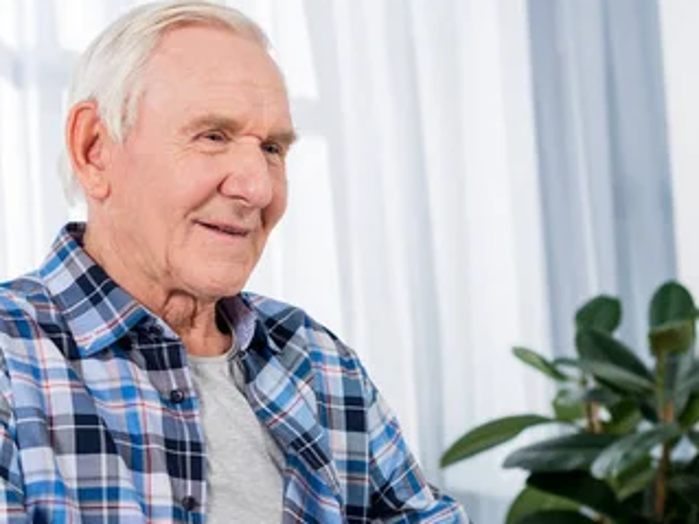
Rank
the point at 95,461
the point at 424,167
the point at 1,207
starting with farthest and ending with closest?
the point at 424,167, the point at 1,207, the point at 95,461

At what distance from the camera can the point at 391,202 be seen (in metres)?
3.51

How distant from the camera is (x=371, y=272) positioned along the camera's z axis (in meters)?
3.42

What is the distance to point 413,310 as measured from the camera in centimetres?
350

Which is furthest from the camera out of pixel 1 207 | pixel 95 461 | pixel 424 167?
pixel 424 167

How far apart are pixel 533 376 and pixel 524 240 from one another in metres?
0.35

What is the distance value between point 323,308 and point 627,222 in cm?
105

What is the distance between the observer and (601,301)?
3.18 metres

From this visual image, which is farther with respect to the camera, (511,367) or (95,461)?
(511,367)

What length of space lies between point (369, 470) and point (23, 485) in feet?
1.62

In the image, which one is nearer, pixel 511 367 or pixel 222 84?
pixel 222 84

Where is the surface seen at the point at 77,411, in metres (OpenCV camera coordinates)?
(-0.26, 0.14, 1.37)

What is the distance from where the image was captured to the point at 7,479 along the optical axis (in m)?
1.27

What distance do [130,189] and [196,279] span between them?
0.13 metres

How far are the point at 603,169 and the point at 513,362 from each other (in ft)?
1.94

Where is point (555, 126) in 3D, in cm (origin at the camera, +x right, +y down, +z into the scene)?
(55, -36, 394)

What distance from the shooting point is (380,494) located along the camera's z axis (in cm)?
168

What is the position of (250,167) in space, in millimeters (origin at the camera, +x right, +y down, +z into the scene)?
(-107, -102, 1580)

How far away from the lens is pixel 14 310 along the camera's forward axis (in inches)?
55.5

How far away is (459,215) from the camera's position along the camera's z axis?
12.0 ft

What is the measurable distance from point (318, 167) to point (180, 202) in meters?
1.81

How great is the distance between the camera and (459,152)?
370 cm
